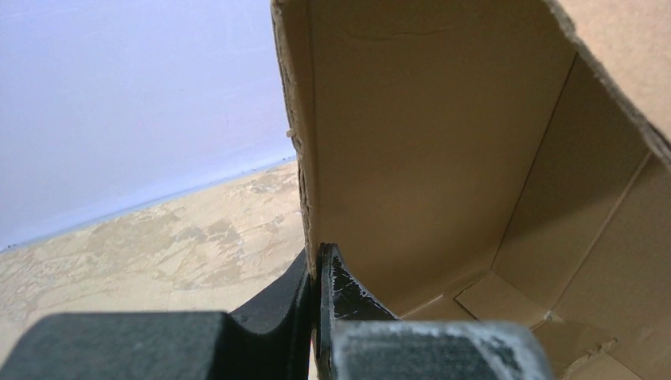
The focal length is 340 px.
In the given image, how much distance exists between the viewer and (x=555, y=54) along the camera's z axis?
0.623ft

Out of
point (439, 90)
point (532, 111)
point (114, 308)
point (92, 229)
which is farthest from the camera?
point (92, 229)

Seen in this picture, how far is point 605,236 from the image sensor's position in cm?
22.7

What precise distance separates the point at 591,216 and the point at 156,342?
0.277 meters

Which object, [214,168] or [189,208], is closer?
[189,208]

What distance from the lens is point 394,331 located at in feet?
0.109

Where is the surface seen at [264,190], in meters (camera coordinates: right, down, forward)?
(-0.095, 0.001, 0.461)

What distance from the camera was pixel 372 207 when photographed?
182 mm

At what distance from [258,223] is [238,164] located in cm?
13.8

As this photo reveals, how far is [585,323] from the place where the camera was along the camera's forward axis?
25.5 cm

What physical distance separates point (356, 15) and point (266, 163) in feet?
1.311

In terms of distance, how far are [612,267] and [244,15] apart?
44.0 centimetres

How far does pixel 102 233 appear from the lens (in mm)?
434

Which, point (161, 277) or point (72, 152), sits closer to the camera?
point (161, 277)

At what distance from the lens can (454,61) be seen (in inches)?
6.32

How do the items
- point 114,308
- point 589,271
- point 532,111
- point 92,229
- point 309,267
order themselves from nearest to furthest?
point 309,267 < point 532,111 < point 589,271 < point 114,308 < point 92,229

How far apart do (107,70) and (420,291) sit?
41.4 cm

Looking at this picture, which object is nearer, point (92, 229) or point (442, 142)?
point (442, 142)

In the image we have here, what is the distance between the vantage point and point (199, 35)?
0.408m

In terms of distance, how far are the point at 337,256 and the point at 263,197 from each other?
0.339 meters

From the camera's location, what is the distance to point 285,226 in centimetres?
40.6

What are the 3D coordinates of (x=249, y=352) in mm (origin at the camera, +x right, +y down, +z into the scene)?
(-11, 21, 44)

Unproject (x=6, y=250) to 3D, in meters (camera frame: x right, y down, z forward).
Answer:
(-0.414, 0.076, 0.431)
